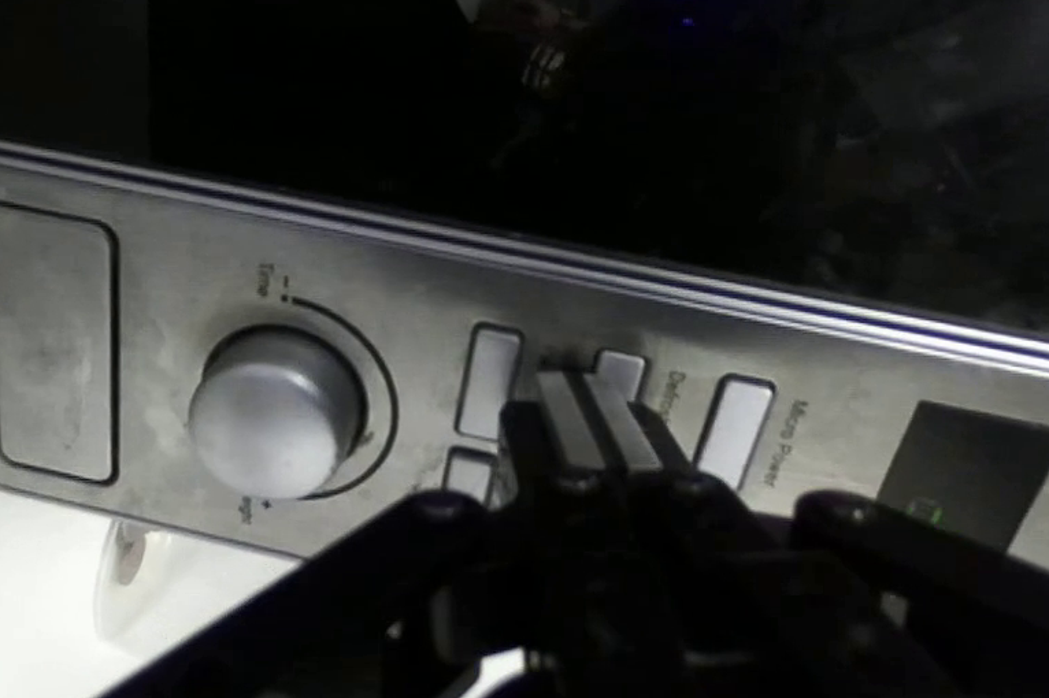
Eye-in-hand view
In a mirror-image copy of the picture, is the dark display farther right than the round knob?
No
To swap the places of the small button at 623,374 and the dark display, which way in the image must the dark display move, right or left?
Left
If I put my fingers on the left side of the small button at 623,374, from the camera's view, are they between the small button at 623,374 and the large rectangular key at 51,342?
Yes
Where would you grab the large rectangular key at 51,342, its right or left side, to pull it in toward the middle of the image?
Right
